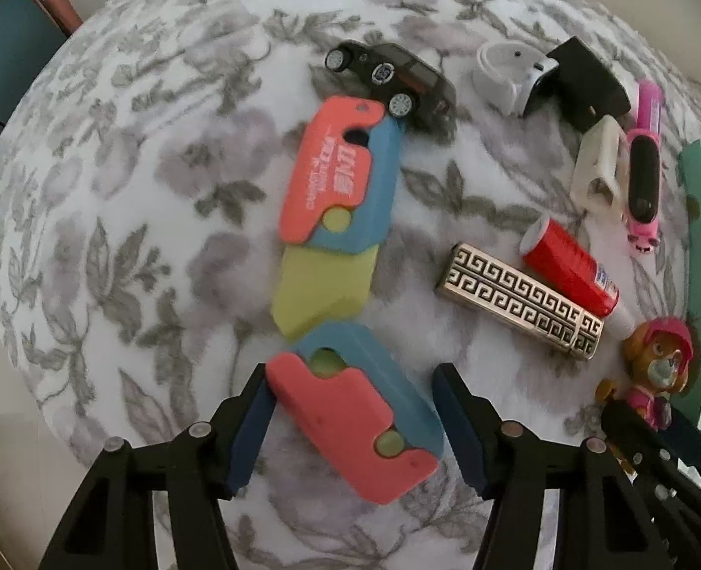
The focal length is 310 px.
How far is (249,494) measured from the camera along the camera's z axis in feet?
0.556

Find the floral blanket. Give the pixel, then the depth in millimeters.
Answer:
(153, 257), 198 millimeters

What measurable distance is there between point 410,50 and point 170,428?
0.374 meters

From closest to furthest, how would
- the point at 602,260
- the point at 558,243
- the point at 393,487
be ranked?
the point at 393,487 → the point at 558,243 → the point at 602,260

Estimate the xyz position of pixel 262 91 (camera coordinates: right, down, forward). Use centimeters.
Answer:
(-7.4, -16.3, 21.5)

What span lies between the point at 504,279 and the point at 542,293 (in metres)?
0.030

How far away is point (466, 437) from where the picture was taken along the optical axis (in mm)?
84

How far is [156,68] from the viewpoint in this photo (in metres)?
0.226

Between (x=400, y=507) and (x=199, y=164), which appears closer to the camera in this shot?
(x=400, y=507)

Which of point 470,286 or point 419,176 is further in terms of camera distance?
point 419,176

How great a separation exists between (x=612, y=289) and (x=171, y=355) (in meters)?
0.315

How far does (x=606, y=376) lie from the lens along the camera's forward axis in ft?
0.574

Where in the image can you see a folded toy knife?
(354, 418)

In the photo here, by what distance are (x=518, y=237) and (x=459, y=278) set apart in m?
0.066

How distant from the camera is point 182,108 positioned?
8.48 inches

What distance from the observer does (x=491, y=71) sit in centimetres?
18.7

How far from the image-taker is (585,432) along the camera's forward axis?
0.169 meters

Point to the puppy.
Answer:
[658, 368]

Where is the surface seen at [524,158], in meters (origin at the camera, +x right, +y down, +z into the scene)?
(0.136, -0.100, 0.200)

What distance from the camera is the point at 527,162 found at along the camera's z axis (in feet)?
0.655
